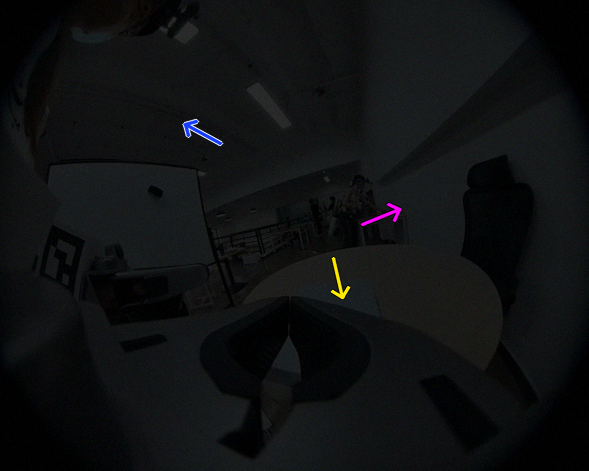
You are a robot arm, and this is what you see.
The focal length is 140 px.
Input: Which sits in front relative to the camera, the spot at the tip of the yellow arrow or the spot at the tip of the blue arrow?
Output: the spot at the tip of the yellow arrow
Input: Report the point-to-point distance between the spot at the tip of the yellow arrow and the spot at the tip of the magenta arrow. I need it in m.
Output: 2.55 metres
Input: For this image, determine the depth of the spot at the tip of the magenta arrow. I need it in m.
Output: 2.07 metres
